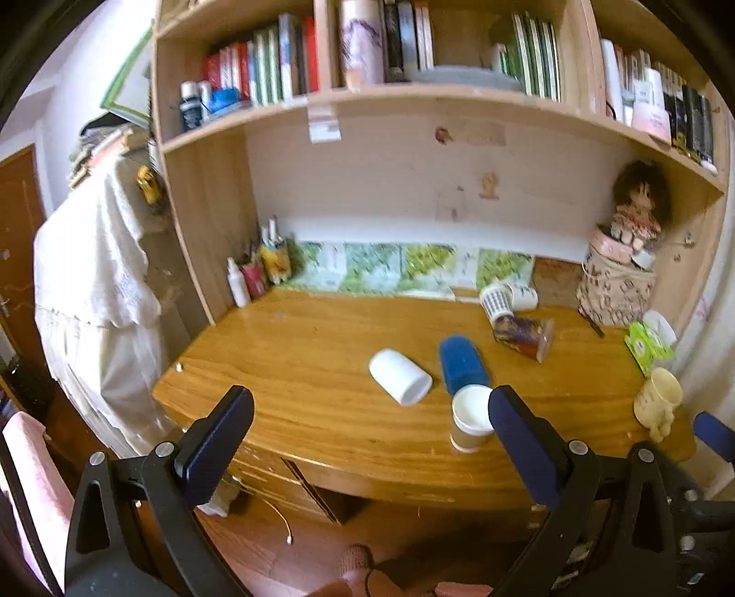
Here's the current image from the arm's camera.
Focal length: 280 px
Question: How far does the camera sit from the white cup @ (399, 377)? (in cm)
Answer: 43.1 cm

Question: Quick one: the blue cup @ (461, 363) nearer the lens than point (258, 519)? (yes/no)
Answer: Yes

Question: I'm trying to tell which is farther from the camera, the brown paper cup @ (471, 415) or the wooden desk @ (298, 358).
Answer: The wooden desk

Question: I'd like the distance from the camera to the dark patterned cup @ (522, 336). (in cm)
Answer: 47.7 cm

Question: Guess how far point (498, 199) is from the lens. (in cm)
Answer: 61.0 cm

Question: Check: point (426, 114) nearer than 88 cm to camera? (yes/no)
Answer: Yes

